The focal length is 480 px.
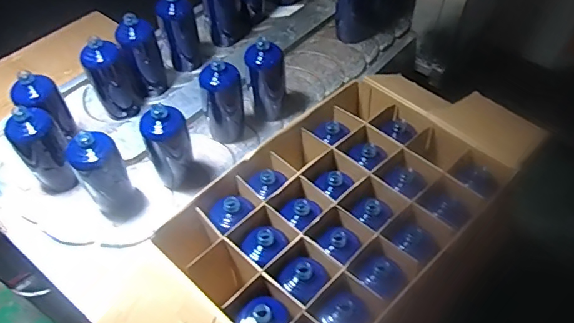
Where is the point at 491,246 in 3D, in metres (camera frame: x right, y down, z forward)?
(0.879, 0.366, 2.003)

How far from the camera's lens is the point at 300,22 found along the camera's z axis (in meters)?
1.307

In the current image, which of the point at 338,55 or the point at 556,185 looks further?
the point at 556,185

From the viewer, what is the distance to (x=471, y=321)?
2003 mm

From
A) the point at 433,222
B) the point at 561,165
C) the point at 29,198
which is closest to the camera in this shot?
the point at 433,222

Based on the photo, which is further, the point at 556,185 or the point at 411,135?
the point at 556,185

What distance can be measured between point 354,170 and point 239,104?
286 mm

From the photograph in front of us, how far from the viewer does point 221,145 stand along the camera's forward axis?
1066 millimetres

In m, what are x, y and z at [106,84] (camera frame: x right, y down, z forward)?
(-0.393, -0.167, 1.080)

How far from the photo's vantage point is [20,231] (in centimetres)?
90.2

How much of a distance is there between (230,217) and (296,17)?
2.292 feet

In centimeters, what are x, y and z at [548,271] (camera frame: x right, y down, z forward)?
(105.4, 44.4, 186.4)

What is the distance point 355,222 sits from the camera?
83.7 cm

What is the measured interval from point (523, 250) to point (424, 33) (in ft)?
3.846

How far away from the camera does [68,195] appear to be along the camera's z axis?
0.958 metres

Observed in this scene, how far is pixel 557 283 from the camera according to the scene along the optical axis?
1.828 meters

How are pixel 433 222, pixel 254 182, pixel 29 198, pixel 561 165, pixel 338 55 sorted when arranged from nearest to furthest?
pixel 433 222, pixel 254 182, pixel 29 198, pixel 338 55, pixel 561 165

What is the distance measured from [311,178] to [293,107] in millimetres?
281

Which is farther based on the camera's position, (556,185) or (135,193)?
(556,185)

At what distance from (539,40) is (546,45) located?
0.084 feet

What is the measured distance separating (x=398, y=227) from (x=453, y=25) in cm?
62.6

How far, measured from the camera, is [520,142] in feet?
2.917

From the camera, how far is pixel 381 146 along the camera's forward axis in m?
0.898
